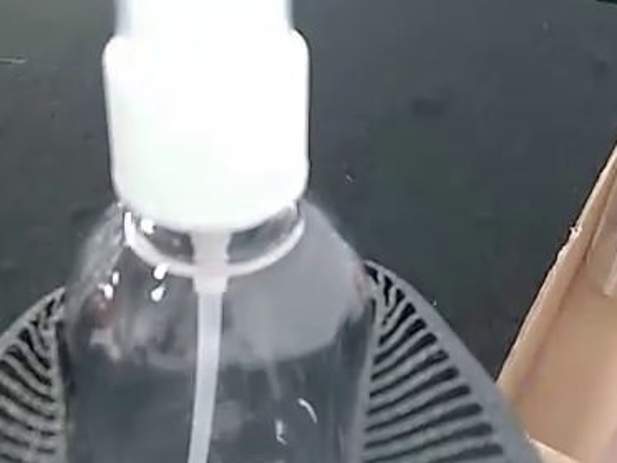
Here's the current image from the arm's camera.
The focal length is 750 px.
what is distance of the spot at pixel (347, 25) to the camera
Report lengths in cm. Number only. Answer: 39.8
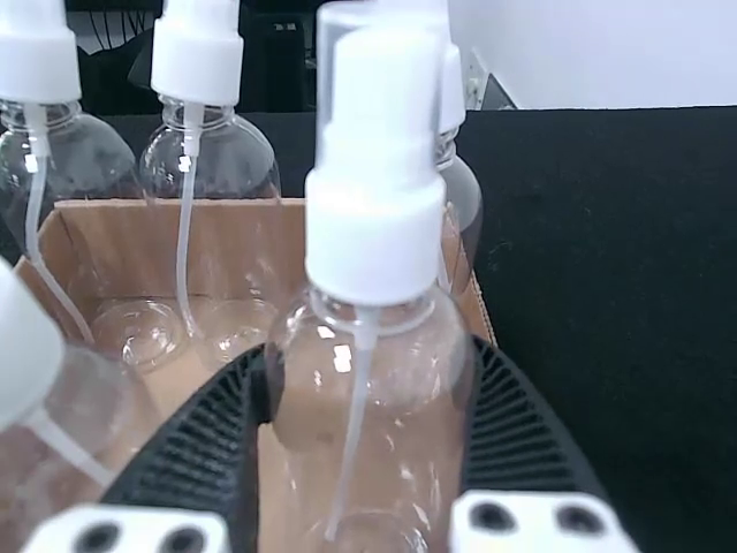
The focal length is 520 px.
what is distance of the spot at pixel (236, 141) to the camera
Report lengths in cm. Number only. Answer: 15.3
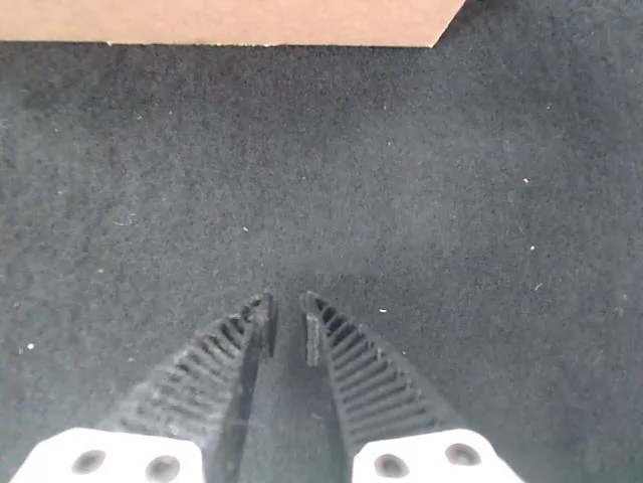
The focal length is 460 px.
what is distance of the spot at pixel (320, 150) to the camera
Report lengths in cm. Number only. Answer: 15.0
